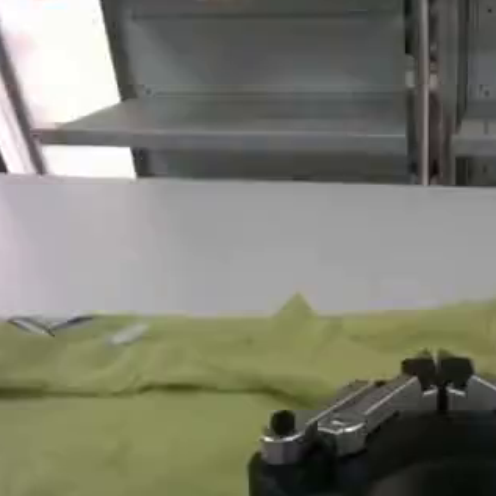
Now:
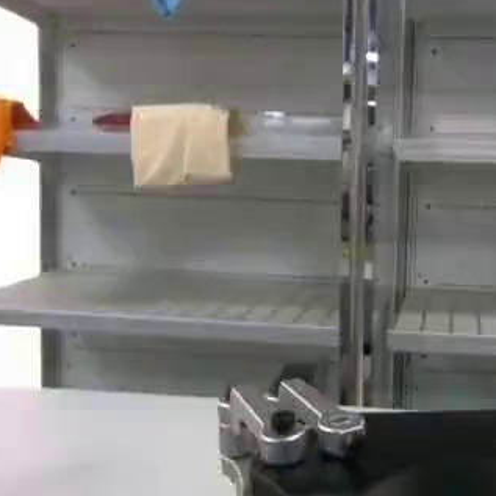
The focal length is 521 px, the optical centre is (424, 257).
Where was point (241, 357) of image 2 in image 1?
[313, 175]
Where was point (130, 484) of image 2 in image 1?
[253, 237]
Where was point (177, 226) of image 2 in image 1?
[239, 46]
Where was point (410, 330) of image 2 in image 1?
[474, 135]
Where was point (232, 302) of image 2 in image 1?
[301, 118]
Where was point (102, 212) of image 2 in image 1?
[165, 36]
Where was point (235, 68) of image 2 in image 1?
out of view
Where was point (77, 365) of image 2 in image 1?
hidden
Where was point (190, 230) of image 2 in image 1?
[251, 51]
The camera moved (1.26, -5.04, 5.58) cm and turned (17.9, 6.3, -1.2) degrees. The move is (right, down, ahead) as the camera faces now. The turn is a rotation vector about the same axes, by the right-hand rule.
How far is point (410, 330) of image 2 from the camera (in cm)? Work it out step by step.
In image 1: (474, 135)
Lens distortion: small
Corrected for the turn = (474, 135) rotated by (-17.9, -6.3, 1.2) degrees = (416, 301)
Shift in y = 301 - 330 = -29 px
Pixels from centre = 301 - 257 = 44 px
Depth = (focal length * move down - pixels from centre * move ahead) / shift = (521 * (-5.04) - 44 * 5.58) / (-29) = (-2625.84 - 245.52) / (-29) = -2871.36 / (-29) = 99.0 cm
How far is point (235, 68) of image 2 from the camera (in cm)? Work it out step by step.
In image 1: out of view, so can't triangulate
Depth by eye ~ 135.0 cm
